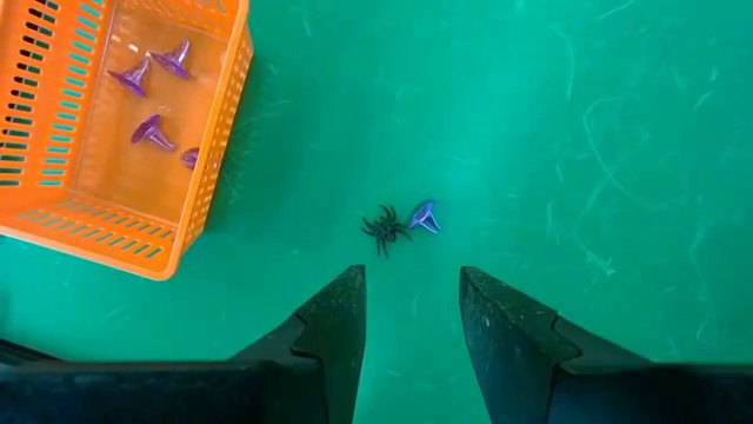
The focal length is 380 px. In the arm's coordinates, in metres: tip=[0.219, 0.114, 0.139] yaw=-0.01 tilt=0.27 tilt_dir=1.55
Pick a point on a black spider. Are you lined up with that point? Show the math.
Black spider: pixel (382, 226)
Going straight down, the gripper lands at: (395, 228)
Offset right in the picture ≈ -0.008 m
Offset up in the picture ≈ 0.001 m
Picture right, in the arm's axes = (cos(yaw), sin(yaw)) = (cos(-0.01), sin(-0.01)) = (1.000, -0.010)
Picture up, in the arm's axes = (-sin(yaw), cos(yaw)) = (0.010, 1.000)
Move = offset right × picture right + offset up × picture up = -0.008 × (1.000, -0.010) + 0.001 × (0.010, 1.000) = (-0.008, 0.001) m
Goal = tip + move = (0.219, 0.114) + (-0.008, 0.001) = (0.211, 0.115) m
Distance to move = √((-0.008)² + 0.001²) = 0.008 m
Lined up (within 0.02 m)? 0.008 < 0.02, so yes
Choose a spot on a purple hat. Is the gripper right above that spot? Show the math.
Purple hat: pixel (425, 217)
Going straight down, the gripper lands at: (395, 228)
Offset right in the picture ≈ 0.020 m
Offset up in the picture ≈ 0.007 m
Picture right, in the arm's axes = (cos(yaw), sin(yaw)) = (cos(-0.01), sin(-0.01)) = (1.000, -0.010)
Picture up, in the arm's axes = (-sin(yaw), cos(yaw)) = (0.010, 1.000)
Move = offset right × picture right + offset up × picture up = 0.020 × (1.000, -0.010) + 0.007 × (0.010, 1.000) = (0.020, 0.007) m
Goal = tip + move = (0.219, 0.114) + (0.020, 0.007) = (0.239, 0.121) m
Distance to move = √(0.020² + 0.007²) = 0.021 m
Lined up (within 0.02 m)? 0.021 ≥ 0.02, so no
